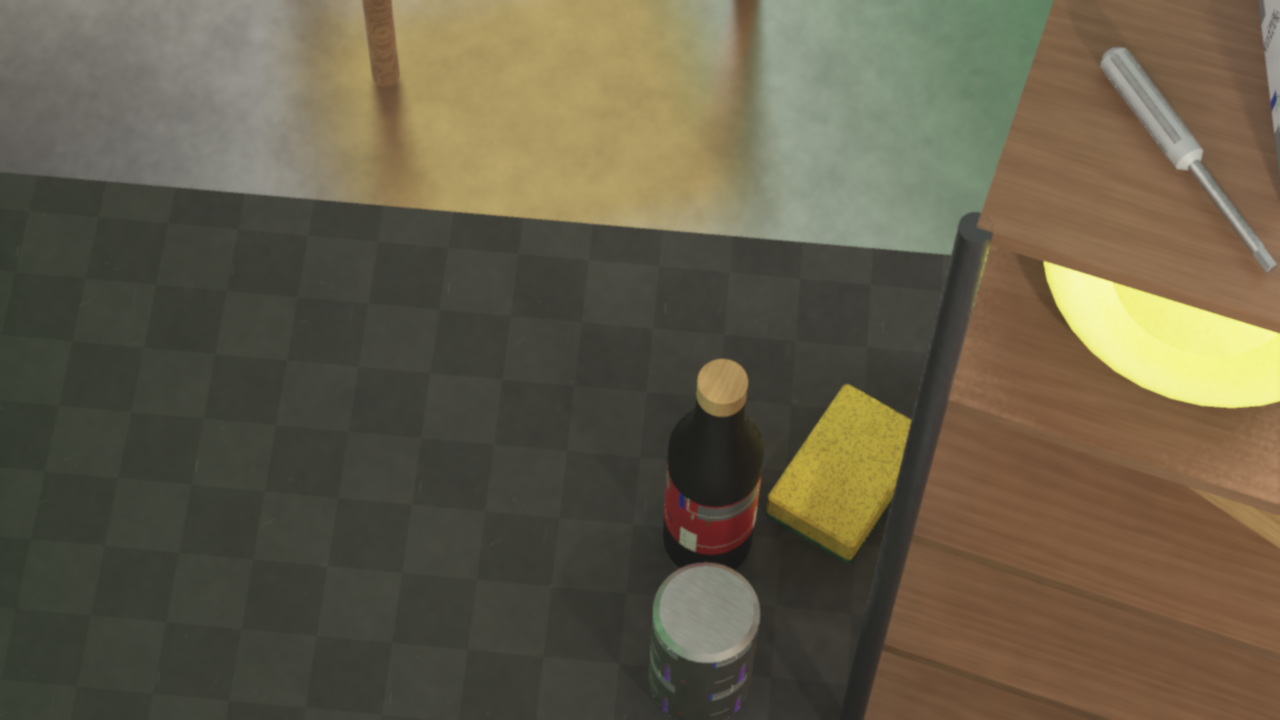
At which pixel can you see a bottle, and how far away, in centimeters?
(713, 473), 166.9 centimeters

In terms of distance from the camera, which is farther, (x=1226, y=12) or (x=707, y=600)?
(x=707, y=600)

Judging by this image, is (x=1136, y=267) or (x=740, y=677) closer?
(x=1136, y=267)

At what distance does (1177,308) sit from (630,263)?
64.2 centimetres

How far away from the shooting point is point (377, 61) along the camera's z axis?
2.663 m

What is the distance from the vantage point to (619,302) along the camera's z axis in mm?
1897

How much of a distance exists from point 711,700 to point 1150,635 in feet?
0.928

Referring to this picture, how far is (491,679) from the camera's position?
5.799 ft

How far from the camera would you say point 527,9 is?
2747 mm

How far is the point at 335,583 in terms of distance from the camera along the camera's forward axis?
1796 mm

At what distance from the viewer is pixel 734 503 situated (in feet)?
5.583

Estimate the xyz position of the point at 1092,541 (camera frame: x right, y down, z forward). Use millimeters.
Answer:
(243, 97, 1454)

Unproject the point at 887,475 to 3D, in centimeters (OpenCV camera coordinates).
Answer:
(16.5, 7.7, 180.5)

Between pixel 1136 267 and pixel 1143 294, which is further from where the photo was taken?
pixel 1143 294

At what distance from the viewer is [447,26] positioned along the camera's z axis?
8.978 feet

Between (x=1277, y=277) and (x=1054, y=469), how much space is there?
0.332 meters

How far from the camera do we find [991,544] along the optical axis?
1452mm

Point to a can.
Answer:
[703,642]

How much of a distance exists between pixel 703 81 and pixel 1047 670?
1223mm
